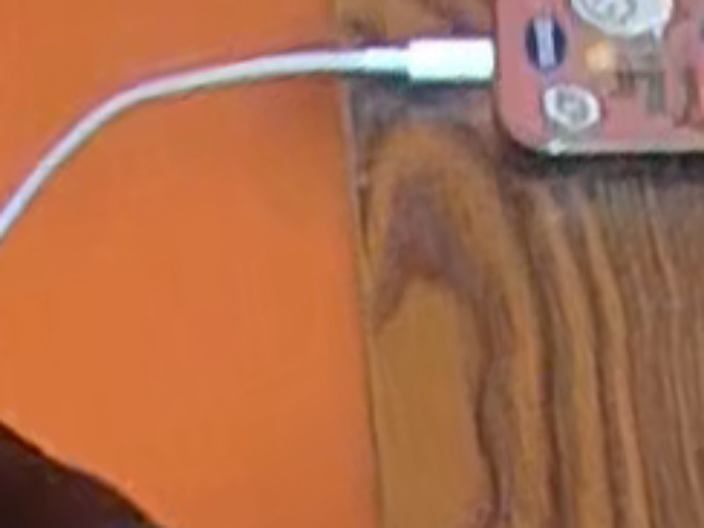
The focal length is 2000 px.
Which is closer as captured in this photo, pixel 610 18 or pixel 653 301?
pixel 653 301

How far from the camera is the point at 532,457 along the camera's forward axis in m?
0.327

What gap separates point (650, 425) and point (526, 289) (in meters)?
0.039

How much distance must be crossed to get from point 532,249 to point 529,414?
0.042 m

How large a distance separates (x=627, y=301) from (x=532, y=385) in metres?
0.026

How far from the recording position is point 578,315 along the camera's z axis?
0.350 meters

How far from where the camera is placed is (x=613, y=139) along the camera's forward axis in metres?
0.373

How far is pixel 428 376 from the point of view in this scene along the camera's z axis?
13.40 inches

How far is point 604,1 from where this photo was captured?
39.5 centimetres

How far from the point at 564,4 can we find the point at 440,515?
0.389ft

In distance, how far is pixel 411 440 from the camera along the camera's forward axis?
1.079 feet

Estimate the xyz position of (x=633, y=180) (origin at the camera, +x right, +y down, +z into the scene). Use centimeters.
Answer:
(5.2, -1.6, 37.3)

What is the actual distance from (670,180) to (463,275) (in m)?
0.044

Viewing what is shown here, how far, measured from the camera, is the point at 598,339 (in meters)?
0.344

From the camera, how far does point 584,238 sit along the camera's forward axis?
367 millimetres

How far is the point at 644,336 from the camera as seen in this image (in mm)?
344

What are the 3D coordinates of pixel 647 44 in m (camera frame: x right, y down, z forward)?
(0.058, -0.043, 0.391)

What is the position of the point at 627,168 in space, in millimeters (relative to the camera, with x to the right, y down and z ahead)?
(51, -18, 374)

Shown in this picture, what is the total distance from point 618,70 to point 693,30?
0.018m
